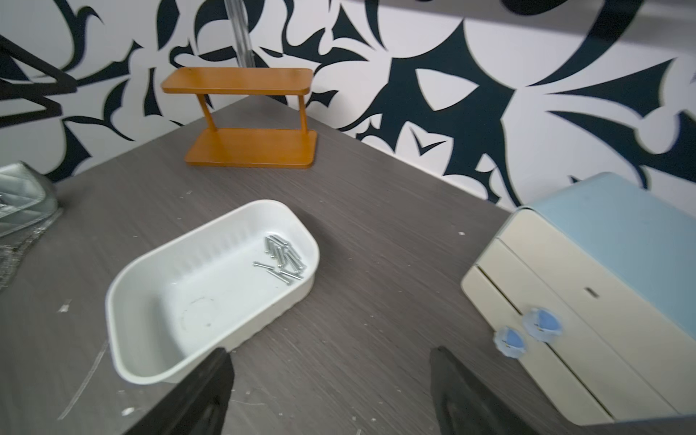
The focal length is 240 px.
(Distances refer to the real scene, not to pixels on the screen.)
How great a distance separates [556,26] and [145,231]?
0.684 metres

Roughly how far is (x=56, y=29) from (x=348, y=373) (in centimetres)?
78.4

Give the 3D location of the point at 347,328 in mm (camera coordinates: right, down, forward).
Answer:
(11, 137, 326)

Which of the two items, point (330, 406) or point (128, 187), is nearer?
point (330, 406)

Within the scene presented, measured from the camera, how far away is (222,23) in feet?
2.289

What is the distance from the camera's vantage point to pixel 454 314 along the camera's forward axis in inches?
13.44

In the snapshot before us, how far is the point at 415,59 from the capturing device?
454mm

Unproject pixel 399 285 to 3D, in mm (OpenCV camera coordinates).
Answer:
(91, 94, 367)

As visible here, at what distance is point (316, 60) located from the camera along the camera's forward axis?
0.606m

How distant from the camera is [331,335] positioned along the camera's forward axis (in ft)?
1.047

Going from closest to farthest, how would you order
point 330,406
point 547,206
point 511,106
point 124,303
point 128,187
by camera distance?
point 547,206 < point 330,406 < point 124,303 < point 511,106 < point 128,187

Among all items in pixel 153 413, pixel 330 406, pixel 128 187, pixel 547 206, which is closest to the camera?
pixel 153 413

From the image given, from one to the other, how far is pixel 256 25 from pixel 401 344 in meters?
0.811

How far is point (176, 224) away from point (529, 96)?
618 mm

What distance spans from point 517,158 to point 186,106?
84.5 cm

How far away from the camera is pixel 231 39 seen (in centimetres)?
73.6

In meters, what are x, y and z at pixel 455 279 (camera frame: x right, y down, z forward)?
(0.180, 0.088, 0.376)

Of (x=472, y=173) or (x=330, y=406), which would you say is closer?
(x=330, y=406)

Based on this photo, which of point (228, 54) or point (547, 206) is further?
point (228, 54)

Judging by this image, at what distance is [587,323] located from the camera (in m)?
0.219

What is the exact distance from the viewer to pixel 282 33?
63.4 centimetres

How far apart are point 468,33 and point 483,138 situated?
0.531 ft

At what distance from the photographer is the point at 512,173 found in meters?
0.449
